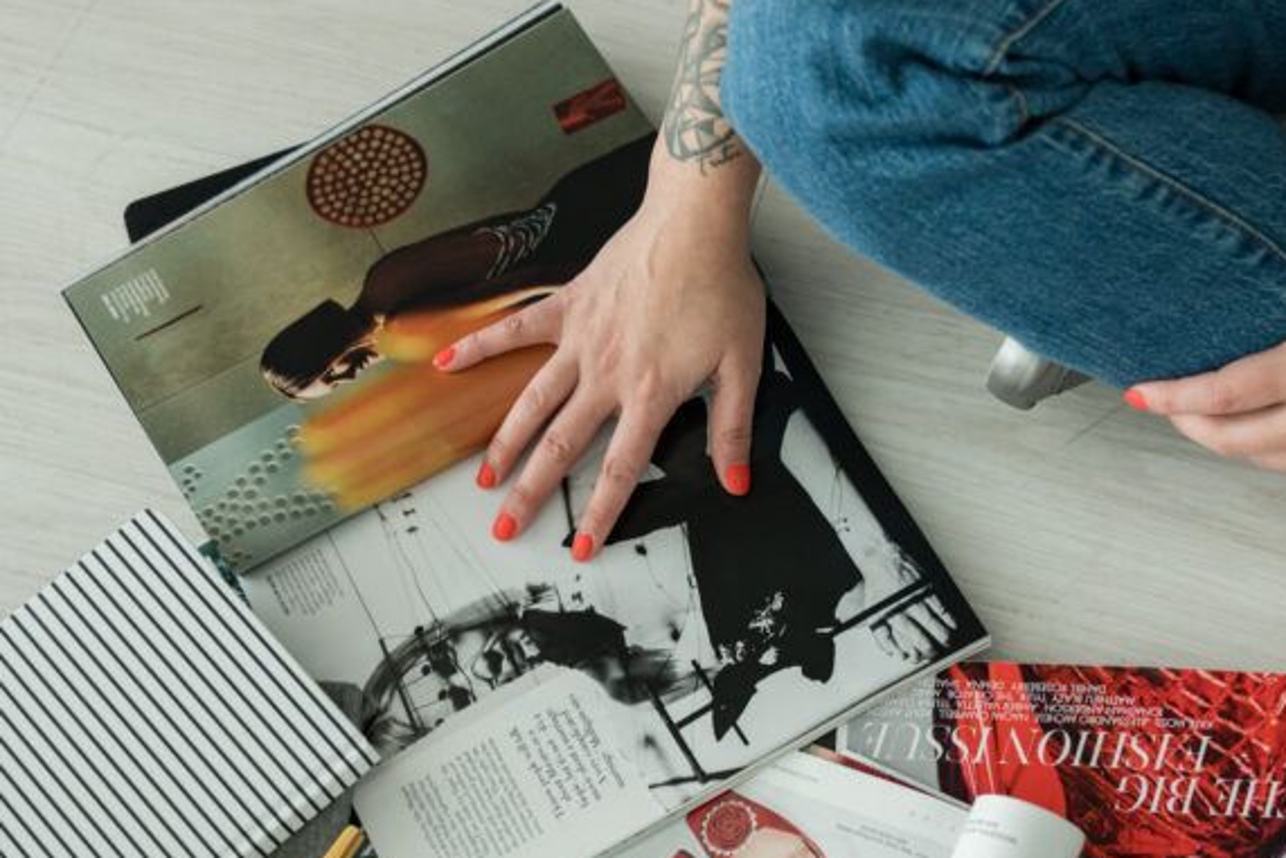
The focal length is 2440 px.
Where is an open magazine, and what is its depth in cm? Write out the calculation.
Position in the image: (402, 510)
Opposite edges: (257, 163), (728, 778)
Size in pixels = √((728 − 257)² + (778 − 163)²) = 775 px
Actual size ≈ 32.8 cm
Depth = focal length × actual size / size in pixels = 2440 × 32.8 / 775 = 103.3 cm
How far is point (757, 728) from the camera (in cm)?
99.2
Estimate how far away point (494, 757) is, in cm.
99.5
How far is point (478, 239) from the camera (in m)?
1.061
